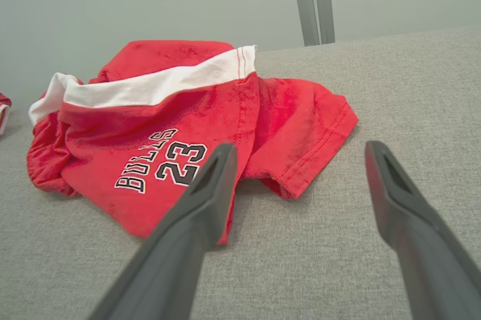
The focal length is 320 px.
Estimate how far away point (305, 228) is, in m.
0.21
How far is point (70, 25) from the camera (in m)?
0.79
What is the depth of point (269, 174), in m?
0.21
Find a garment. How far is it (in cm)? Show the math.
Location: (130, 129)
Opposite edges: (28, 168), (327, 90)
Size in pixels = sqrt((327 - 28)^2 + (168 - 90)^2) = 309 px
Physical size: about 27.2 cm
Distance from the camera = focal length * physical size / size in pixels = 320 * 27.2 / 309 = 28.2 cm
